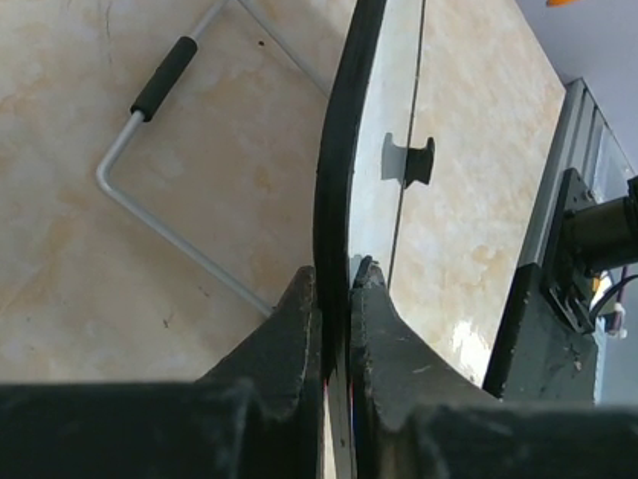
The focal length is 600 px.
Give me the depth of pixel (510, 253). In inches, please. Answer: 19.3
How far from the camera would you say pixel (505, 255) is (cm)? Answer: 48.3
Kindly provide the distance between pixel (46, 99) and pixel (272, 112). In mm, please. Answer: 125
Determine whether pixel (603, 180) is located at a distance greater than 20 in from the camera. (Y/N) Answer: Y
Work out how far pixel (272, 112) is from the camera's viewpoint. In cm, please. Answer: 32.9
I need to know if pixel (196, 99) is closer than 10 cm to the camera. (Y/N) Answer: N
